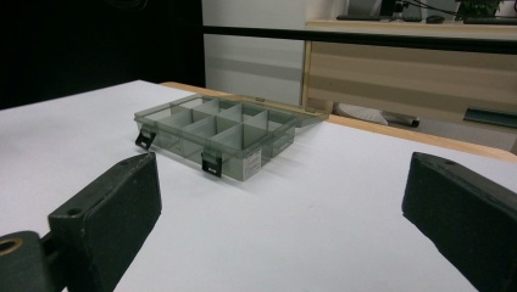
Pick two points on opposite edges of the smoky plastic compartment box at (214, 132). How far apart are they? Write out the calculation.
Actual span ~ 21.2 cm
Opposite edges: (135, 116), (286, 147)
Span in pixels = sqrt((286 - 135)**2 + (147 - 116)**2) = 154 px
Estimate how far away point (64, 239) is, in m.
0.055
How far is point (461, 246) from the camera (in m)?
0.069
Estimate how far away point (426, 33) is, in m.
1.004
